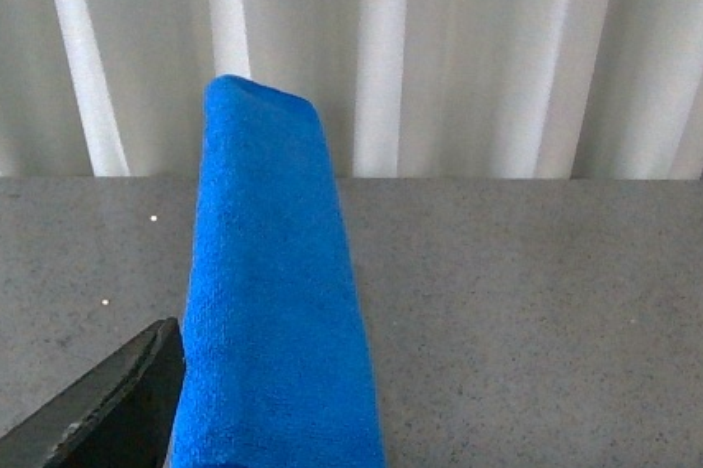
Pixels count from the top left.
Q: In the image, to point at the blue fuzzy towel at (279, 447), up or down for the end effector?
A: down
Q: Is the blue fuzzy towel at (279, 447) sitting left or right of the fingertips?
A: left
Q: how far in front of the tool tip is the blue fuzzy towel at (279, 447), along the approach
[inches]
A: approx. 4.0 inches
